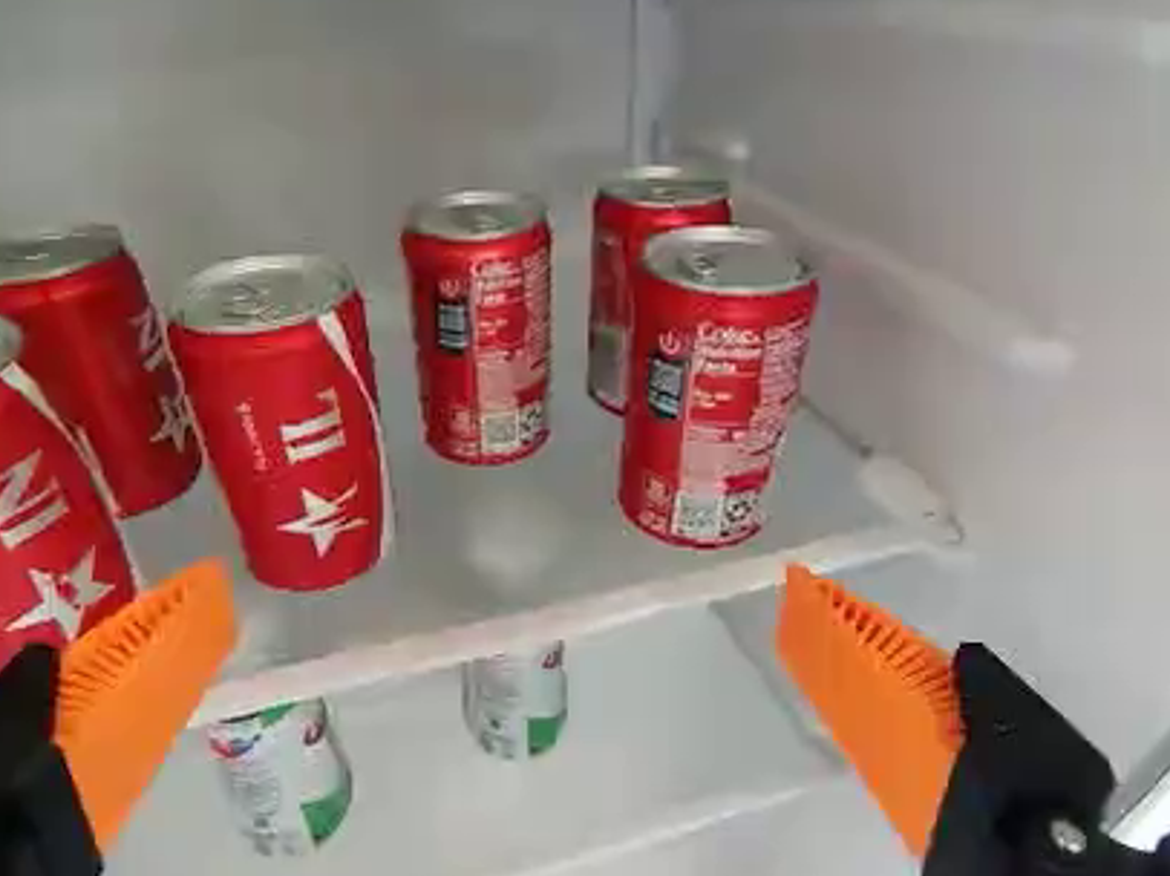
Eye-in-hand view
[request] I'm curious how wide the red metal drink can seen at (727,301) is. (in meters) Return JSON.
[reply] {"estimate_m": 0.053}
